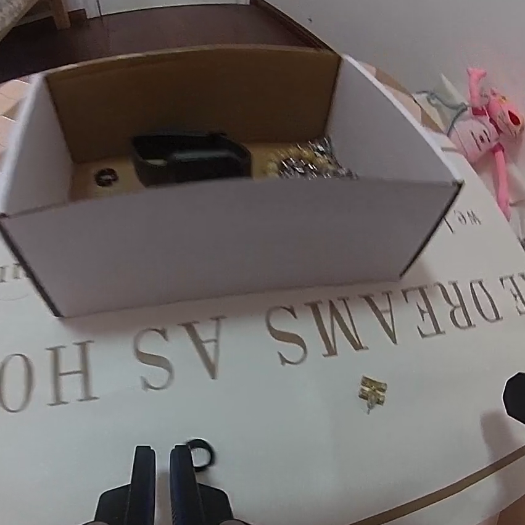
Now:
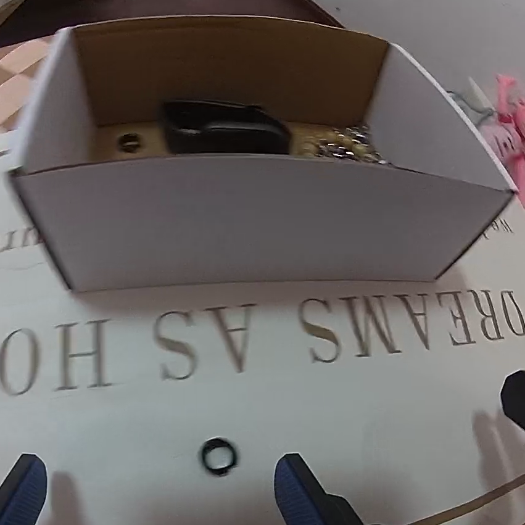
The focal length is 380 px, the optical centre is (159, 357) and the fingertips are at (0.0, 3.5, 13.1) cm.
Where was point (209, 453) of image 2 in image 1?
[189, 454]
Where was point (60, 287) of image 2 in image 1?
[49, 314]
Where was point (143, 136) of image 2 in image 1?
[117, 170]
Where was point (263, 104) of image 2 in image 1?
[225, 130]
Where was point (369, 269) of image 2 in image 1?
[332, 274]
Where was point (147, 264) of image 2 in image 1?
[123, 289]
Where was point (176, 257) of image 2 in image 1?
[147, 280]
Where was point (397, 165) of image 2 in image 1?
[356, 172]
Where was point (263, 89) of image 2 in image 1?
[228, 114]
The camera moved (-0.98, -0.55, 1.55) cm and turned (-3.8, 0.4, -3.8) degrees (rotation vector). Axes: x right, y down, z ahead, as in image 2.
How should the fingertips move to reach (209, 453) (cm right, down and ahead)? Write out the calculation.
In image 1: (189, 454)
Lens distortion: small
Without the rotation = (189, 454) rotated by (3.8, -0.4, 3.8) degrees = (180, 429)
Parallax in x = 180 − 209 = -29 px
Pixels from centre = 180 − 159 = 21 px
Depth = (focal length × move right − pixels from centre × move ahead) ÷ parallax = (380 × (-0.98) − 21 × 1.55) ÷ (-29) = (-372.4 − 32.55) ÷ (-29) = -404.95 ÷ (-29) = 14.0 cm
Right of the camera ≈ 1.9 cm
Down from the camera ≈ 3.7 cm
Offset = (right, down, depth) − fingertips = (1.9, 3.7, 14.0) − (0.0, 3.5, 13.1) = (1.9, 0.2, 0.9) cm
Between the fingers? maybe
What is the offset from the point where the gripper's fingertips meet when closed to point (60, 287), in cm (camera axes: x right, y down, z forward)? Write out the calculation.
In image 1: (49, 314)
Lens distortion: too large to triangulate
Depth ≈ 16.0 cm
Right of the camera ≈ -4.3 cm
Down from the camera ≈ -3.1 cm
Offset = (right, down, depth) − fingertips = (-4.3, -3.1, 16.0) − (0.0, 3.5, 13.1) = (-4.3, -6.6, 2.9) cm
Between the fingers? no
